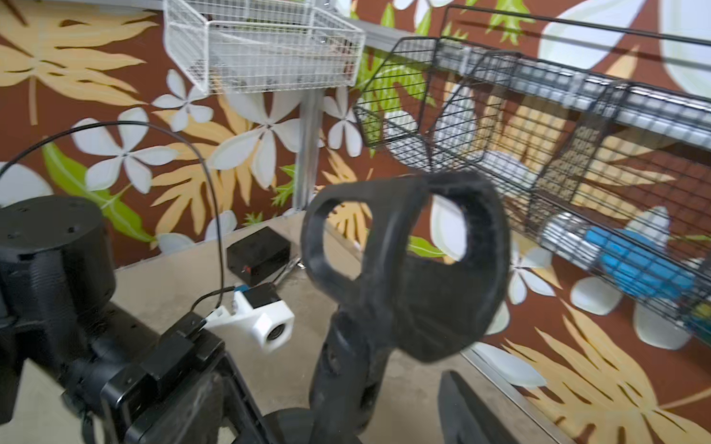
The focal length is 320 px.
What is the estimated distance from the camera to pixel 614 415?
452 millimetres

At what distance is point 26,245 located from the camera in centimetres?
15.9

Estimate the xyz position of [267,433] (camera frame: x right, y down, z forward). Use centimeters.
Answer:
(-5.5, 12.0, 19.8)

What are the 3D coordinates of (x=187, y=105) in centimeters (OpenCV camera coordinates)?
(-29.4, -19.0, 53.1)

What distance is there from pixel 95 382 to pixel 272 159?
57.7 cm

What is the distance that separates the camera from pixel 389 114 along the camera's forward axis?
576 mm

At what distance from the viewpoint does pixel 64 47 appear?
0.39 m

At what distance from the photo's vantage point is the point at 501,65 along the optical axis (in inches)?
15.62

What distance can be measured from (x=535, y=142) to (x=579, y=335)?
0.24 meters

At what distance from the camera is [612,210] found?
388 mm

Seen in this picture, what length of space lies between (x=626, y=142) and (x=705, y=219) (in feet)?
0.30

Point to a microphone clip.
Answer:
(405, 264)

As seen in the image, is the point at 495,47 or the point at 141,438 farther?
the point at 495,47

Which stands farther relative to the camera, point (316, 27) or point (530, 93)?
point (316, 27)

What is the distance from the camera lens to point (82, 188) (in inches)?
18.90

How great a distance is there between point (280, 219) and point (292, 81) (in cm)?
34.8

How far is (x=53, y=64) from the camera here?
0.39 meters

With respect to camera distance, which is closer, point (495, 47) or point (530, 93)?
point (530, 93)
